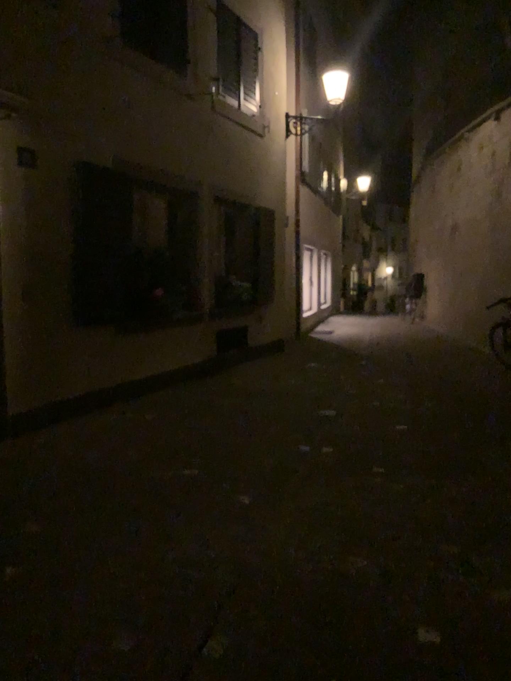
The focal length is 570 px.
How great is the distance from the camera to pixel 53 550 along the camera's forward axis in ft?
9.82

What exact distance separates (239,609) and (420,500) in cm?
158

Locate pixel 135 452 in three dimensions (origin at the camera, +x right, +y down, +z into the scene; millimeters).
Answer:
(-921, 925, 4449)

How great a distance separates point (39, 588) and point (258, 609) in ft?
3.35

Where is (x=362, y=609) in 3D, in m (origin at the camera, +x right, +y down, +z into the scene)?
(0.48, 1.22, 2.54)

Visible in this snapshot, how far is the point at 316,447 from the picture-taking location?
484 centimetres

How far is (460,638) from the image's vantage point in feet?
7.58

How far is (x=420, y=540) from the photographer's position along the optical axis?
315cm

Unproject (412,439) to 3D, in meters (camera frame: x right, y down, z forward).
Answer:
(1.36, 0.91, 4.93)

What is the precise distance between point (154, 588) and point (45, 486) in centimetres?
138

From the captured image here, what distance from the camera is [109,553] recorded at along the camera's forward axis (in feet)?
9.82

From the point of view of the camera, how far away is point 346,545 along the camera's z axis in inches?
123

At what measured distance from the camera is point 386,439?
196 inches

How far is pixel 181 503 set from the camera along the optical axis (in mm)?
3641

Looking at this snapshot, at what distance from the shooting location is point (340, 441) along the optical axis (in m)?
4.97

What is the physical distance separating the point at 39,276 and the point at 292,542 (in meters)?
3.18

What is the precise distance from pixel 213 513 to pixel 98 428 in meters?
1.81
